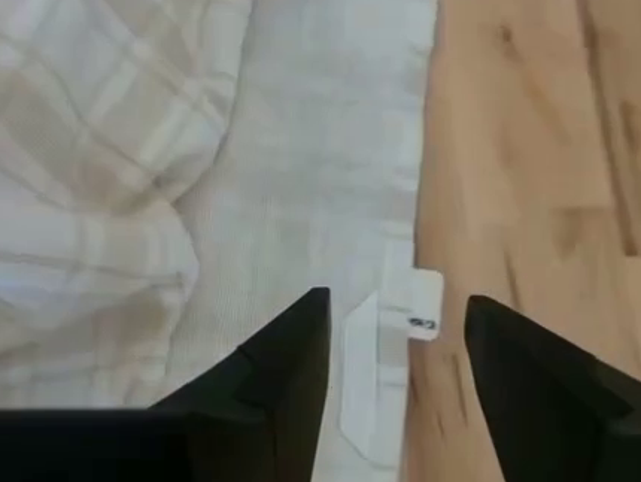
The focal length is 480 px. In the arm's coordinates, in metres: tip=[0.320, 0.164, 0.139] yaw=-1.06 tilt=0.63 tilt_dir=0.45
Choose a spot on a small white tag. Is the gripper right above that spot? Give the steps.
Small white tag: at (412, 312)
Where the gripper would land: (364, 337)
Offset right in the picture ≈ 0.026 m
Offset up in the picture ≈ 0.013 m
Picture right, in the arm's axes = (cos(yaw), sin(yaw)) = (cos(-1.06), sin(-1.06)) = (0.489, -0.872)
Picture up, in the arm's axes = (-sin(yaw), cos(yaw)) = (0.872, 0.489)
Move = offset right · picture right + offset up · picture up = 0.026 · (0.489, -0.872) + 0.013 · (0.872, 0.489) = (0.024, -0.016) m
New position = tip + move = (0.320, 0.164) + (0.024, -0.016) = (0.344, 0.148) m
Length of the move = √(0.024² + (-0.016)²) = 0.029 m
Lined up (within 0.02 m)? 0.029 ≥ 0.02, so no
